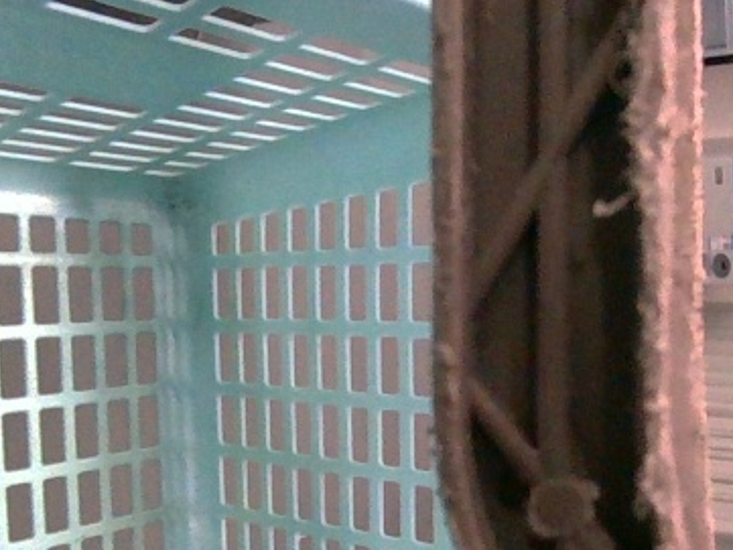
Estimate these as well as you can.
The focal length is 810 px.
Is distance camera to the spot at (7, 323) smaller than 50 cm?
Yes.
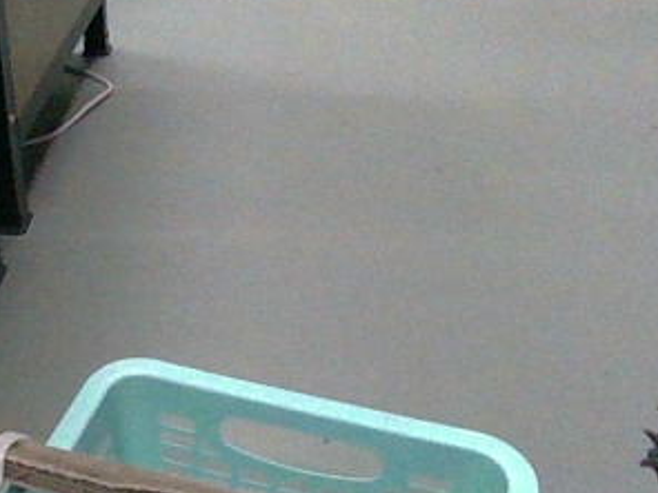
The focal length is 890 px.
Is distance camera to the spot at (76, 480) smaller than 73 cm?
Yes.
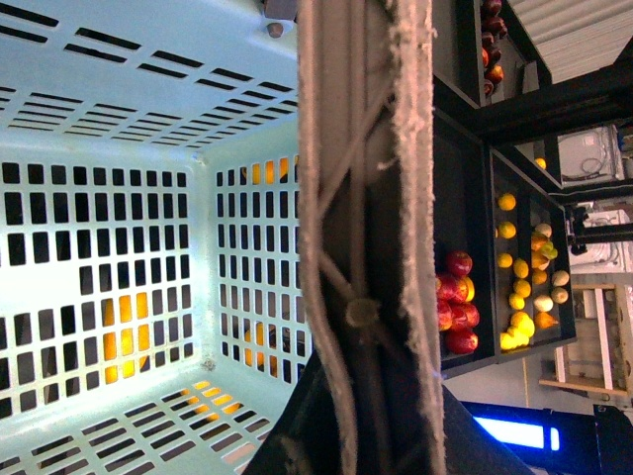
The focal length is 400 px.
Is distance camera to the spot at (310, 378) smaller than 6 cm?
No.
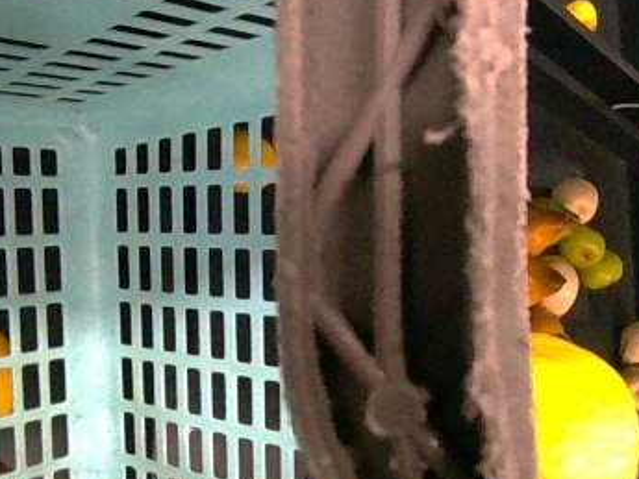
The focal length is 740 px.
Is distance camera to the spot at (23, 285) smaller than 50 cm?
Yes.
